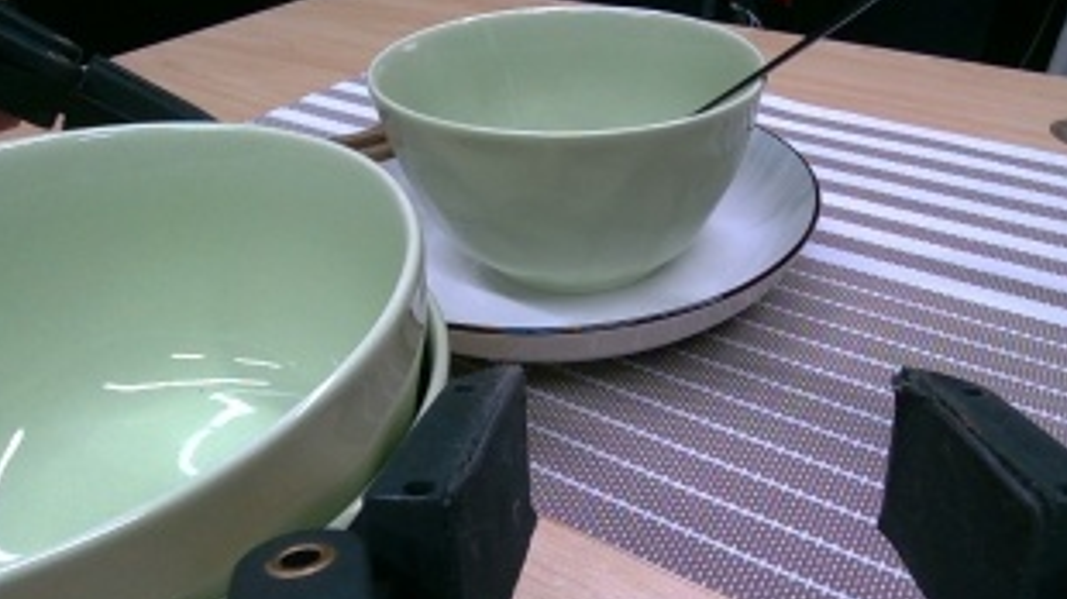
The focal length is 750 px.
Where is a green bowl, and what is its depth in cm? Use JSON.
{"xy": [566, 160], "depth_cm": 19.0}
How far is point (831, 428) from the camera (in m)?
0.21
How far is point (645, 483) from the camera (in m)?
0.20
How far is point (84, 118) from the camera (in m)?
0.22
